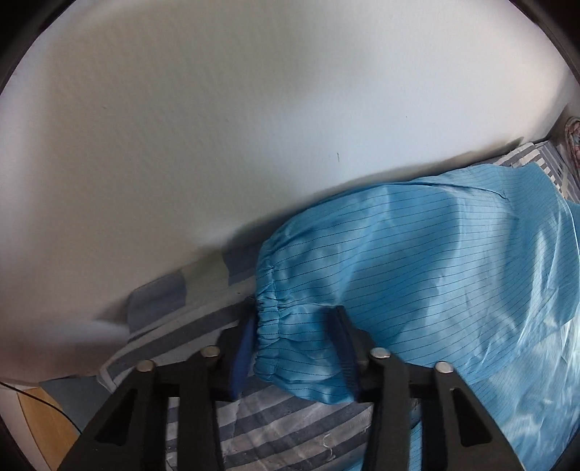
- How far away does point <344, 276> sit from the point where this was shot?
[1] 6.3 cm
[2] 28.6 cm
[3] 10.5 cm
[4] 17.3 cm
- 3
- What distance is point <440, 241> from the camera at?
[1] 5.3 cm
[2] 11.0 cm
[3] 2.6 cm
[4] 22.9 cm
- 2
- distance camera point <404, 279>
[1] 64.8 cm
[2] 10.5 cm
[3] 19.2 cm
[4] 35.3 cm
- 2
- Compute the depth of point <411, 279> in camera coordinates.
[1] 10.3 cm
[2] 3.6 cm
[3] 7.3 cm
[4] 5.2 cm
- 1
- what depth is point <451, 262> at
[1] 10.5 cm
[2] 22.0 cm
[3] 5.0 cm
[4] 46.1 cm
- 1
- Find the distance between point <451, 262> and point <404, 279>.
[1] 3.6 cm
[2] 6.5 cm
- 1
- Depth to point <288, 282>, please.
[1] 10.0 cm
[2] 16.8 cm
- 1
